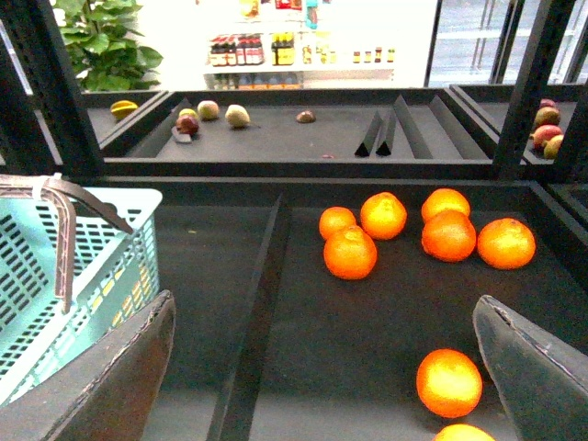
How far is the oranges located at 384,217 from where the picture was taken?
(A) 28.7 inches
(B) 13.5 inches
A
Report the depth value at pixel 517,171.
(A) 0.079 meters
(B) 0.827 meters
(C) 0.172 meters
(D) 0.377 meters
B
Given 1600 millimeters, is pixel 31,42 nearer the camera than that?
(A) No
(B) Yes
B
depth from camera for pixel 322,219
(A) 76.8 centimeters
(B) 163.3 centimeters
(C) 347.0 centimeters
A
